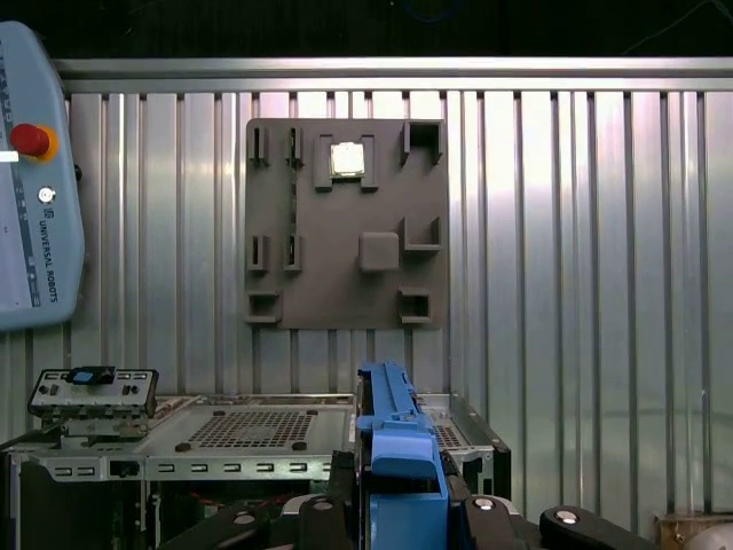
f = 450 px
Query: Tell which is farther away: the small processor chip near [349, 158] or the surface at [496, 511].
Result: small processor chip near [349, 158]
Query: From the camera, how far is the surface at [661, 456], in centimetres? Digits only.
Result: 47.7
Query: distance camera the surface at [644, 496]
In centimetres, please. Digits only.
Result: 47.6
